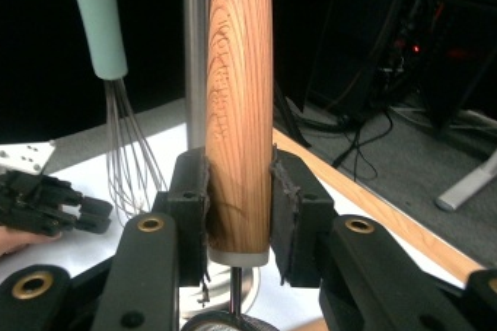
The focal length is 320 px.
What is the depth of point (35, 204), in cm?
36.8
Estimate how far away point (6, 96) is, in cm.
120.6
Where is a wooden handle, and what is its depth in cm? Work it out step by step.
Position in the image: (238, 129)
Edges: (207, 126), (271, 126)
Span in pixels = 271 - 207 = 64 px
Real span ≈ 2.1 cm
Depth = focal length × real span / span in pixels = 320 × 2.1 / 64 = 10.5 cm
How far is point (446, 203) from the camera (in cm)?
125.0
